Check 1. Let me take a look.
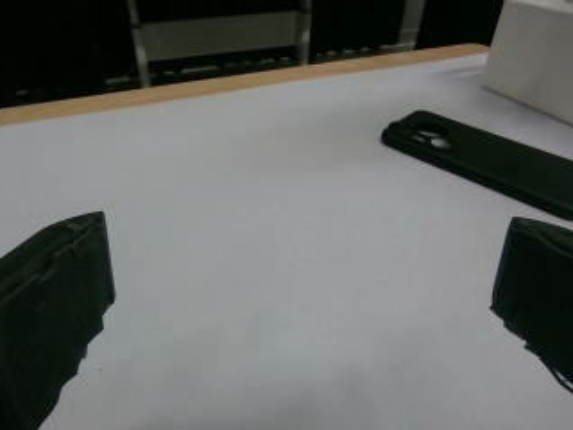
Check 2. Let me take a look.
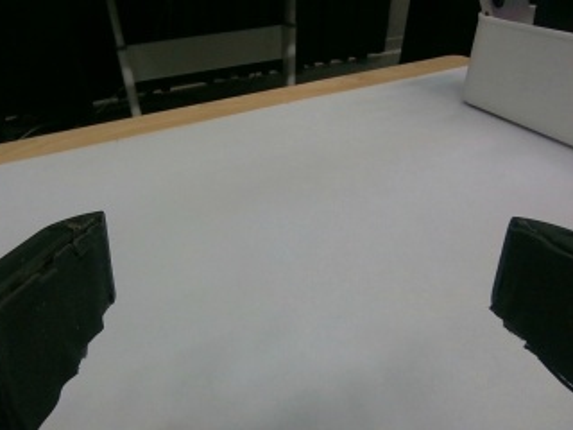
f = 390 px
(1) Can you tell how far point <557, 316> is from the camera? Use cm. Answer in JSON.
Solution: {"result_cm": 7.5}
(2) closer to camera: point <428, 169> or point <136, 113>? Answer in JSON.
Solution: {"result": "point <428, 169>"}
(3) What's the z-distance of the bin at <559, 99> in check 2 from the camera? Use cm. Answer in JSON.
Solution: {"result_cm": 37.5}
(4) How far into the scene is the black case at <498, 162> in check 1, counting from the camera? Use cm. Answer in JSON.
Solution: {"result_cm": 32.0}
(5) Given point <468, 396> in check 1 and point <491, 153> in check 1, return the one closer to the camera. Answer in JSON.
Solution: {"result": "point <468, 396> in check 1"}
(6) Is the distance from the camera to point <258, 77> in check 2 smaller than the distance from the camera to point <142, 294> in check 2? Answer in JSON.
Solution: {"result": false}
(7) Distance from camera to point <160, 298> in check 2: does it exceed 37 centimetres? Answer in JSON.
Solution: {"result": false}
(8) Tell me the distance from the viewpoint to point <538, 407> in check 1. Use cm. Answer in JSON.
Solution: {"result_cm": 17.6}
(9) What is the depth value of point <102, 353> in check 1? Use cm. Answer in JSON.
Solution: {"result_cm": 18.1}
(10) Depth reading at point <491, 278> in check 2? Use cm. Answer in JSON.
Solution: {"result_cm": 24.7}
